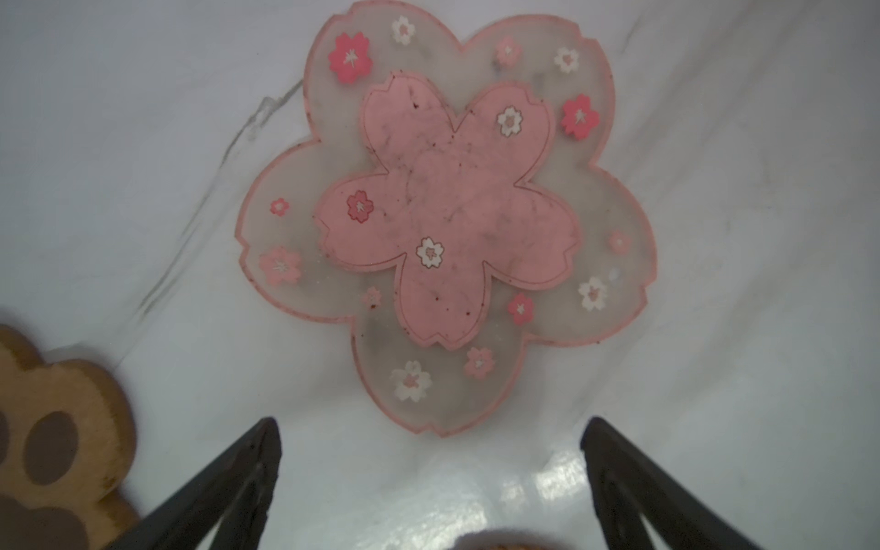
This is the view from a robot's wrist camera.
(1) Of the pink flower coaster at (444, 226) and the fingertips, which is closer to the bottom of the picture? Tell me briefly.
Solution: The fingertips are nearer the bottom of the picture than the pink flower coaster at (444, 226).
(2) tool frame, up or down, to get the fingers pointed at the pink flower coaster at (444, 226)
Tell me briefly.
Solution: It's up.
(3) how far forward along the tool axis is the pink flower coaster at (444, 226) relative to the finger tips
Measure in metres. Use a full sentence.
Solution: Counting only the direction the gripper points, the pink flower coaster at (444, 226) is ahead of the jaw tips by 0.050 m.
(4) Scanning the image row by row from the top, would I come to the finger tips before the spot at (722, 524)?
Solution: Yes.
